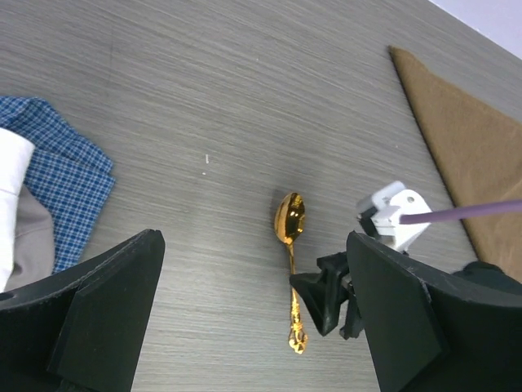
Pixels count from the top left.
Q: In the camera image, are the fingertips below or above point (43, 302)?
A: above
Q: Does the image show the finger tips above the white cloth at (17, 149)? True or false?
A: false
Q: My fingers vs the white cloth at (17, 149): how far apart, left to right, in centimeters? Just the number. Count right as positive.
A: -19.9
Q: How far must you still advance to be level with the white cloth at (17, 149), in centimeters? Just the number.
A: 12.0
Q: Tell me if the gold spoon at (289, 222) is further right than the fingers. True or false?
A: true
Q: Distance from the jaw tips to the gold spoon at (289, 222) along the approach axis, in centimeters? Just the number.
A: 14.1
